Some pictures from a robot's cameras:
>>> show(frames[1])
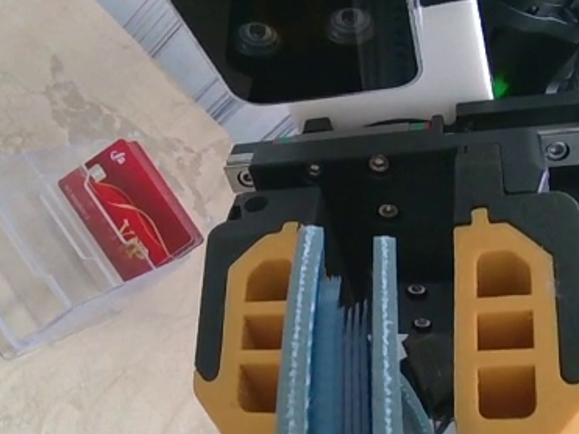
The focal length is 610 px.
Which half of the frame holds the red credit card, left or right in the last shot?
Left.
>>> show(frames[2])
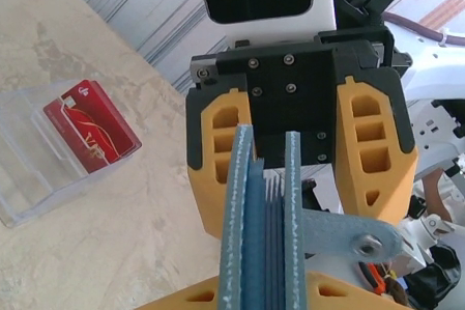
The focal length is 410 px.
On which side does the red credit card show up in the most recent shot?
Left.
